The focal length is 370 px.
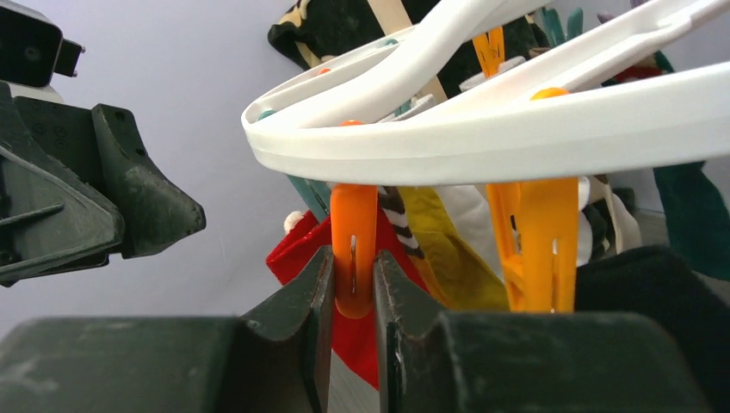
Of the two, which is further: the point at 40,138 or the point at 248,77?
the point at 248,77

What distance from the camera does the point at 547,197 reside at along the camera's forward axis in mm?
112

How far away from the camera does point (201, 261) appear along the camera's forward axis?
0.688 m

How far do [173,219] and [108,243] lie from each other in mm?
44

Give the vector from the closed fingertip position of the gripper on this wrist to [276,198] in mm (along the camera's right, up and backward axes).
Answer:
(-158, 43, -572)

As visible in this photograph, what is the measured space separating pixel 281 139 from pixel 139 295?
0.670m

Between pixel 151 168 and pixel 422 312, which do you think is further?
pixel 151 168

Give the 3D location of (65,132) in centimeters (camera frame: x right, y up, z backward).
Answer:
(-17.4, 4.6, -21.8)

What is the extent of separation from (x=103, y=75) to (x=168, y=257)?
313mm

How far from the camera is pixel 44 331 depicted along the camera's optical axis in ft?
0.111

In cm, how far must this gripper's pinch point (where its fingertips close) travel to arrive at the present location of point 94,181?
17.7

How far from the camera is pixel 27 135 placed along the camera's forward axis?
180mm

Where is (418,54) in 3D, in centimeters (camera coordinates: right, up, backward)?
(2.4, 6.4, -15.1)

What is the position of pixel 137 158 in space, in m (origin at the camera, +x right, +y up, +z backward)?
(-0.133, 0.031, -0.221)

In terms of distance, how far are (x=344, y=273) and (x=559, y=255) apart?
0.071 metres

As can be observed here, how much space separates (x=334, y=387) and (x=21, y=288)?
0.531m

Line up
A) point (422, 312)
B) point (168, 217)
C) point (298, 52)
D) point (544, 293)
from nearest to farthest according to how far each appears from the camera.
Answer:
point (422, 312) → point (544, 293) → point (168, 217) → point (298, 52)

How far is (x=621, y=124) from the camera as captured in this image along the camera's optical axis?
0.077m

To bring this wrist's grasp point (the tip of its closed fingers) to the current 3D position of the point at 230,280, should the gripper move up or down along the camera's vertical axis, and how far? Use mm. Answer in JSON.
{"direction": "down", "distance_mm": 117}

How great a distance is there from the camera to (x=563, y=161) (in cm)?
8.4

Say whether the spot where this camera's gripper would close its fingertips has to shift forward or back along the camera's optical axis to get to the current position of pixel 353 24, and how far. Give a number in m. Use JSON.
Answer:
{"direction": "forward", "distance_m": 0.410}

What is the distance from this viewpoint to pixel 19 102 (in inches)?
7.96

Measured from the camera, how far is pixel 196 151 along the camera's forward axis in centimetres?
64.6

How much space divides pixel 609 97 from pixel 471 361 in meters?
0.071

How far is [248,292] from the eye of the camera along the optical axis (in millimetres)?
736

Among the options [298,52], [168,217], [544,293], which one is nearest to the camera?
[544,293]

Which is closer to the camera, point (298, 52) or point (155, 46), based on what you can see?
point (155, 46)
